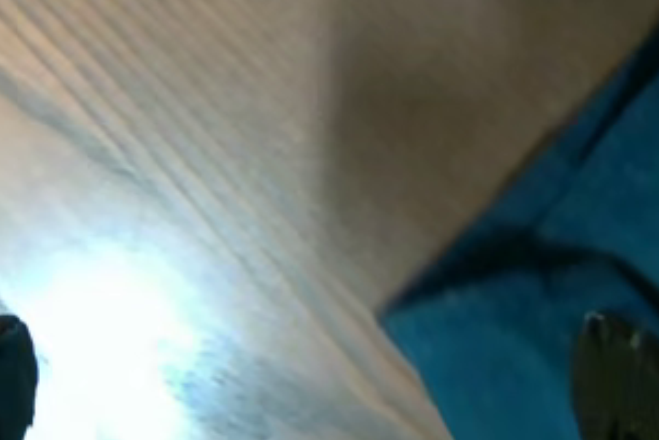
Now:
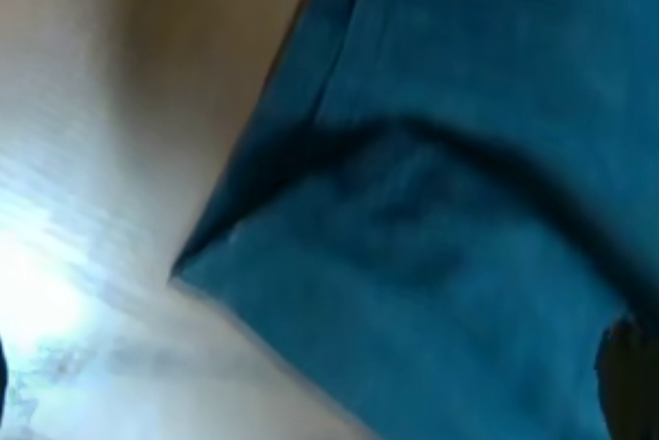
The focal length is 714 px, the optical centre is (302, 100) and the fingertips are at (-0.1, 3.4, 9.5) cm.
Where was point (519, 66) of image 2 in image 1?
out of view
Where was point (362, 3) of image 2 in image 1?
[599, 152]
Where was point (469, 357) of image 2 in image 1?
out of view
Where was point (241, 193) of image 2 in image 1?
[457, 267]
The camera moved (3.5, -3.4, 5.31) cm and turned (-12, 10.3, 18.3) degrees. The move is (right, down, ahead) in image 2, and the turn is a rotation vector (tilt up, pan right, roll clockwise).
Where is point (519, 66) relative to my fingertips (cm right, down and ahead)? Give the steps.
In image 1: out of view, so can't triangulate
Estimated depth ≈ 22.5 cm
Right of the camera = (x − centre x) × depth / focal length = (519 − 302) × 22.5 / 714 = 6.8 cm
Down from the camera = (y − centre y) × depth / focal length = (66 − 100) × 22.5 / 714 = -1.1 cm
Offset = (right, down, depth) − fingertips = (6.8, -1.1, 22.5) − (-0.1, 3.4, 9.5) = (6.9, -4.5, 13.0) cm
Between the fingers? no
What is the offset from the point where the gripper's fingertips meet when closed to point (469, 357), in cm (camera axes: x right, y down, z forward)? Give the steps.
In image 1: out of view, so can't triangulate
Estimated depth ≈ 23.0 cm
Right of the camera = (x − centre x) × depth / focal length = (469 − 302) × 23.0 / 714 = 5.4 cm
Down from the camera = (y − centre y) × depth / focal length = (357 − 100) × 23.0 / 714 = 8.3 cm
Offset = (right, down, depth) − fingertips = (5.4, 8.3, 23.0) − (-0.1, 3.4, 9.5) = (5.5, 4.9, 13.5) cm
Between the fingers? no
